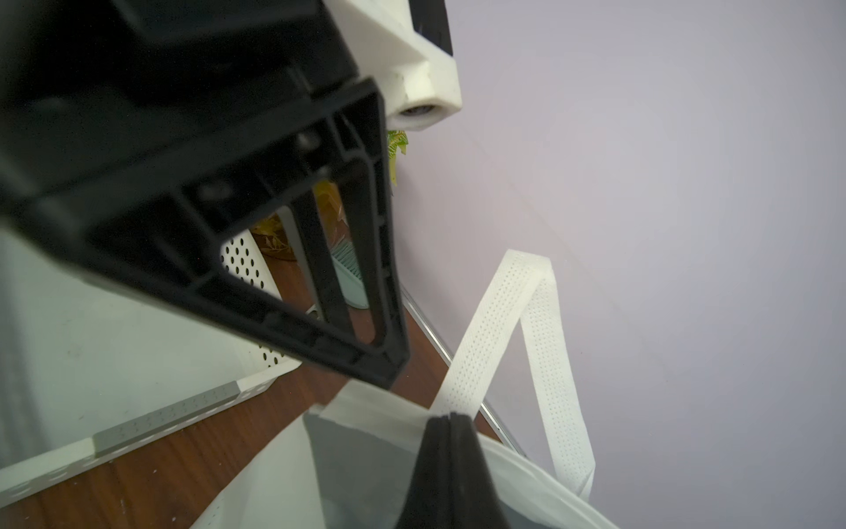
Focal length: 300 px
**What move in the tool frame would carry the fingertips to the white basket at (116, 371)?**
30.4 cm left / 12.1 cm down / 14.3 cm forward

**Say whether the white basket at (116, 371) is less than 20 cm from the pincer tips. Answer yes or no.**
No

